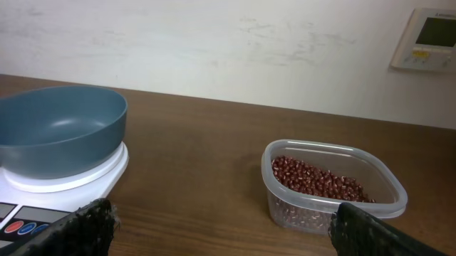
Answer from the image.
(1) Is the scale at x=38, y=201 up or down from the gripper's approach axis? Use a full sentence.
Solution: In the end effector's frame, the vertical direction toward the scale at x=38, y=201 is down.
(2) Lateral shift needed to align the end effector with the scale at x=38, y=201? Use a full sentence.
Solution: The left/right displacement of the scale at x=38, y=201 relative to the tool tip is 21.9 cm to the left.
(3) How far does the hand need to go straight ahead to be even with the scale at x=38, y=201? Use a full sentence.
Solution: The gripper's remaining advance to be level with the scale at x=38, y=201 is 13.4 cm.
